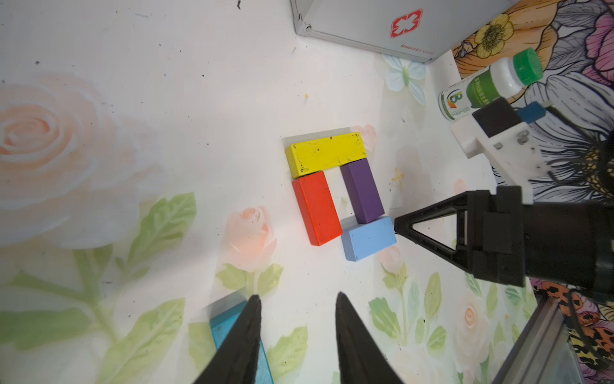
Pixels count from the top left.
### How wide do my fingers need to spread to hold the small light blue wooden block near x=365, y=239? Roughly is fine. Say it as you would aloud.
one inch

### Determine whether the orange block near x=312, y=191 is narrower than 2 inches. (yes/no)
yes

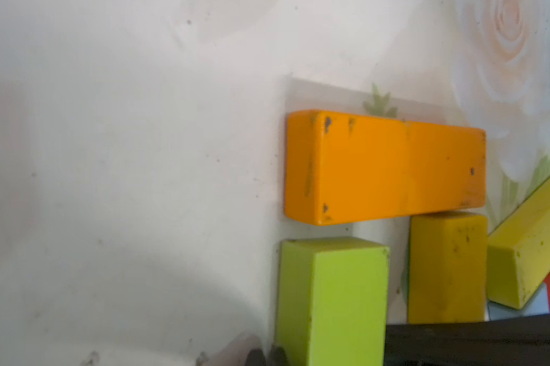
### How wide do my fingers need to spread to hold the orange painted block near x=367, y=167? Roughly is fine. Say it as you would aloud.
one inch

